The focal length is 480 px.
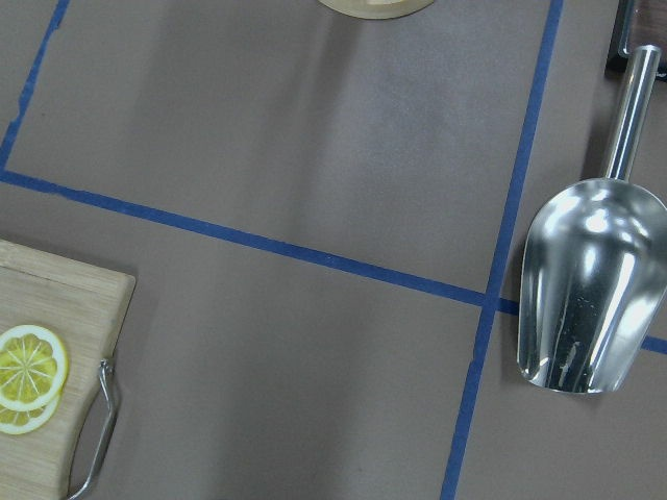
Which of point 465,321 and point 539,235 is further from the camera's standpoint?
point 465,321

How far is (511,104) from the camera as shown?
0.38m

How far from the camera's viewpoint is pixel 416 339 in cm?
35.2

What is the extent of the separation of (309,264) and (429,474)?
17.2 cm

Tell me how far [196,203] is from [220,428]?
169mm

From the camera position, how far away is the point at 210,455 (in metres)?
0.34

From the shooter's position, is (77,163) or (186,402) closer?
(186,402)

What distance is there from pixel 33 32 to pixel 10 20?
0.03m

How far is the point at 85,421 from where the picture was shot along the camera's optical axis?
34.9 centimetres

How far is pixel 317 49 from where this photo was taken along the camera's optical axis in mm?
390

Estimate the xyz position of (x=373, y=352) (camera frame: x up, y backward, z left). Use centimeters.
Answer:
(-7.6, -35.1, -2.8)

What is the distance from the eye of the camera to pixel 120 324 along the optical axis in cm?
35.8

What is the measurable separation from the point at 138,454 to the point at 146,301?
0.11 meters

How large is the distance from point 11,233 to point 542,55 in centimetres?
44.0

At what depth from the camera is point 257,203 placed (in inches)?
14.65

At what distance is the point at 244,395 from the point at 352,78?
0.26 meters

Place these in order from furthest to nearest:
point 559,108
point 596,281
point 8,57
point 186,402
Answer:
point 8,57 → point 559,108 → point 186,402 → point 596,281

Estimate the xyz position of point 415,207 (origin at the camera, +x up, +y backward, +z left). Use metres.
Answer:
(0.031, -0.366, -0.061)

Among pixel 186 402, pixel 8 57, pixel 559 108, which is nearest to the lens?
pixel 186 402

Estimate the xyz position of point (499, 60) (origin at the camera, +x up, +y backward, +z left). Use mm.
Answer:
(149, -382, -131)

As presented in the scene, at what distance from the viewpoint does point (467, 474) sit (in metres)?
0.34

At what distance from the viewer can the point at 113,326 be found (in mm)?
350

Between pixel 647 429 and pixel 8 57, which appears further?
pixel 8 57
